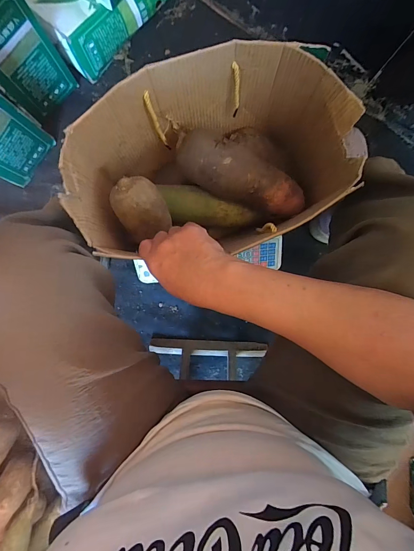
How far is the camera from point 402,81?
0.56 metres

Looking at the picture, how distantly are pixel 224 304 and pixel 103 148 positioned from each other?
0.997ft

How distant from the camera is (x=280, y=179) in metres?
0.47

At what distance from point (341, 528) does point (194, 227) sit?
0.28 m

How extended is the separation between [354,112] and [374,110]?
348mm

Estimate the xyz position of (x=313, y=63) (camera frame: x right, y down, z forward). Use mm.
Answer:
(124, -246, 353)

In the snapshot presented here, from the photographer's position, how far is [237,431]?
31.9 centimetres

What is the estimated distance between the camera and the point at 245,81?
415 mm

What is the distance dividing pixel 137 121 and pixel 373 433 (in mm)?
481

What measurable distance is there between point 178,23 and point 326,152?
51.4 centimetres

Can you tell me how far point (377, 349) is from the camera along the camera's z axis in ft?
0.77

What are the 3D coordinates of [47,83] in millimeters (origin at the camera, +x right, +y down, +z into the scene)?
(-330, -396, 631)

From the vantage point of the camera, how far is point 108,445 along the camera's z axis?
326 millimetres

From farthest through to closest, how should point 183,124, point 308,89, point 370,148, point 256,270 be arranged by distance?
point 370,148 > point 183,124 > point 308,89 > point 256,270

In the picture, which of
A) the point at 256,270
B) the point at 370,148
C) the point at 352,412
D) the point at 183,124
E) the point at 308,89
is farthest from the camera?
the point at 370,148

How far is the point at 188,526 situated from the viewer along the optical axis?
211mm

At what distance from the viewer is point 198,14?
0.67 m

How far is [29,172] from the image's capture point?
27.21 inches

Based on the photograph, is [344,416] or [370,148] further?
[370,148]

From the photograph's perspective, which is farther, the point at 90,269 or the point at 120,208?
the point at 120,208

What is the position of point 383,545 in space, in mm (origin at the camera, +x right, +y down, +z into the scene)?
(108, 165, 186)

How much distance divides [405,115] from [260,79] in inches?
14.28
